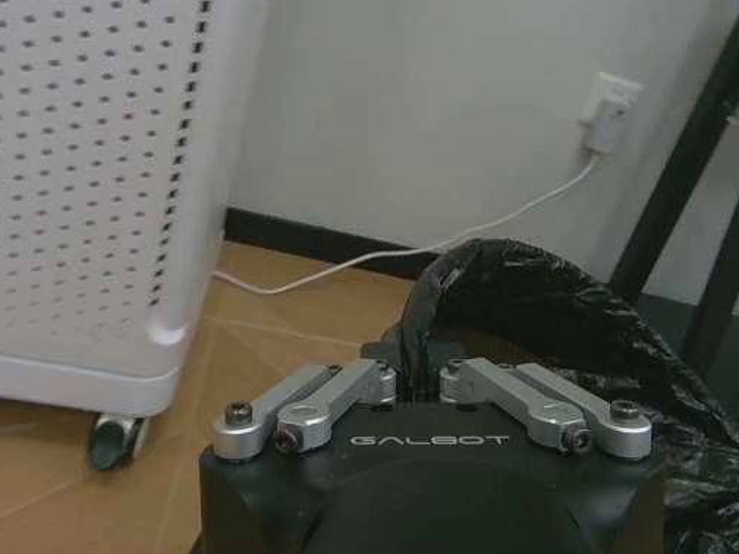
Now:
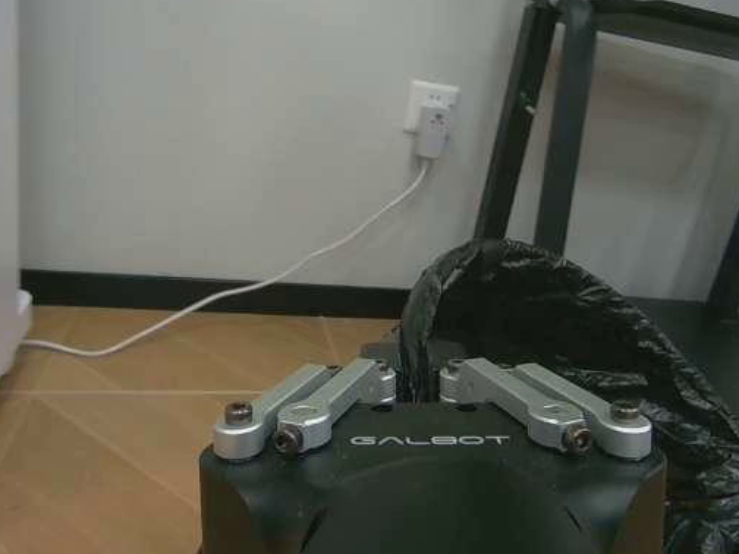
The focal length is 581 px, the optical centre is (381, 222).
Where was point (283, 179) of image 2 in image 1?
[453, 152]
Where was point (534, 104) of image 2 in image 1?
[733, 115]
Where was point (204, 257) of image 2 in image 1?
[364, 216]
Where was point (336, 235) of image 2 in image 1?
[491, 214]
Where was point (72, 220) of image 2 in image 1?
[252, 162]
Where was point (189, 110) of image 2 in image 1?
[380, 73]
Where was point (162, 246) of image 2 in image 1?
[327, 200]
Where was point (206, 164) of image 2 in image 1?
[384, 127]
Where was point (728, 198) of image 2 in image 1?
out of view
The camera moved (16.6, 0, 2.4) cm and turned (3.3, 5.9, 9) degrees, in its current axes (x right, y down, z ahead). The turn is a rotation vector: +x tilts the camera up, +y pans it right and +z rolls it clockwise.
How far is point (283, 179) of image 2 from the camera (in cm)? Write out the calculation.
Match in image 1: (453, 152)
Lens distortion: small
Corrected for the turn = (453, 152) rotated by (-3.3, -5.9, -9) degrees = (384, 180)
Shift in x = 384 - 283 = 101 px
Pixels from centre = 384 - 381 = 3 px
Depth = (focal length * move right - pixels from centre * move ahead) / shift = (581 * 16.6 - 3 * 2.4) / 101 = (9644.6 - 7.2) / 101 = 9637.4 / 101 = 95.4 cm
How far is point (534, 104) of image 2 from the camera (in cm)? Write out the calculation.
Match in image 1: (733, 115)
Lens distortion: small
Corrected for the turn = (733, 115) rotated by (-3.3, -5.9, -9) degrees = (636, 108)
Shift in x = 636 - 534 = 102 px
Pixels from centre = 636 - 381 = 255 px
Depth = (focal length * move right - pixels from centre * move ahead) / shift = (581 * 16.6 - 255 * 2.4) / 102 = (9644.6 - 612) / 102 = 9032.6 / 102 = 88.6 cm
